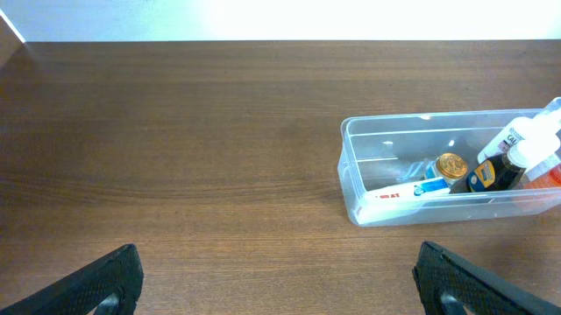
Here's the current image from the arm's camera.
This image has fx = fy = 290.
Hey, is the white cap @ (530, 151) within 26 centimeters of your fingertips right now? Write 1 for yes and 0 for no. 0
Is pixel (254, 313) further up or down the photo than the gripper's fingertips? Down
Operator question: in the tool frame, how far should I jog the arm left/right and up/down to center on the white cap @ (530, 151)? 30.9 centimeters to the right, 7.4 centimeters down
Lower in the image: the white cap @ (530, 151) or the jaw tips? The jaw tips
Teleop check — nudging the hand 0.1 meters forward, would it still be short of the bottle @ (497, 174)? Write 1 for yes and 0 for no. 1
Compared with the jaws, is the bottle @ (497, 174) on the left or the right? Right
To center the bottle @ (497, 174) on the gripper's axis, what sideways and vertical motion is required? 29.3 centimeters to the right, 11.6 centimeters down
